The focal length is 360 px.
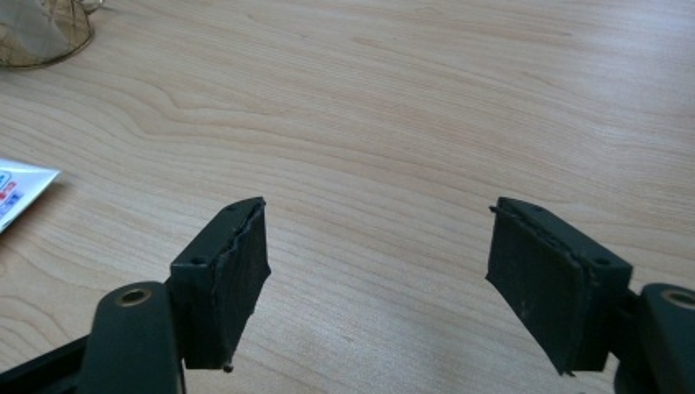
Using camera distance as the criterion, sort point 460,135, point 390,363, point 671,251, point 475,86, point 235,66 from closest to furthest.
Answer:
point 390,363, point 671,251, point 460,135, point 475,86, point 235,66

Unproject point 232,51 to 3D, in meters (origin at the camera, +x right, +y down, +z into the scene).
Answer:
(-0.081, -0.102, 0.250)

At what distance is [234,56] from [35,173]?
0.14 meters

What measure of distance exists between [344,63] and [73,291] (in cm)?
19.3

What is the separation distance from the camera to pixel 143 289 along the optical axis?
0.07m

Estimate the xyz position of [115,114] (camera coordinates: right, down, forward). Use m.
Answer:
(-0.140, -0.050, 0.215)

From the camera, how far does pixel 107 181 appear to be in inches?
7.23

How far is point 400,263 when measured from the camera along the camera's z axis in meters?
0.15

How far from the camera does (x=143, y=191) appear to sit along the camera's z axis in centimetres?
17.9

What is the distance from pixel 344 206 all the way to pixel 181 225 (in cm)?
7.6

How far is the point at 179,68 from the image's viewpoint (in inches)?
9.47

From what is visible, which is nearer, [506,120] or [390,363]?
[390,363]

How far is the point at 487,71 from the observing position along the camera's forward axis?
0.23 m

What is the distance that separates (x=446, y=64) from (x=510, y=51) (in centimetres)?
4.7

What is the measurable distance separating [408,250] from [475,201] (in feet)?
0.14

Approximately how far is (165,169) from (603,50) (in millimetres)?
285

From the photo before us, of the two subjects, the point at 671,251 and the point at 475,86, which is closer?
the point at 671,251

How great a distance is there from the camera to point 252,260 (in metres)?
0.09

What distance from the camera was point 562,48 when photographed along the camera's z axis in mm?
240

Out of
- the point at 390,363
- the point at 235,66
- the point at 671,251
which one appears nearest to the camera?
the point at 390,363

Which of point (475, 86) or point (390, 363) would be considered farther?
point (475, 86)

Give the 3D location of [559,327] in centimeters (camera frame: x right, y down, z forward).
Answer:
(4.4, 2.7, 7.4)

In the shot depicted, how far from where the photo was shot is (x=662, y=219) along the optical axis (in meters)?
0.16
